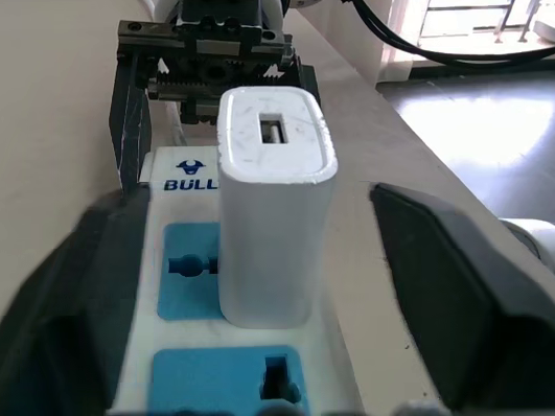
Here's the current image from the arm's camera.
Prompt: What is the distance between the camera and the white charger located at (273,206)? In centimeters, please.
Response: 8.1

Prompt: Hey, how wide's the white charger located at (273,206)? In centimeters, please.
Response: 2.2

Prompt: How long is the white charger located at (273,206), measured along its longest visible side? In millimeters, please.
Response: 62

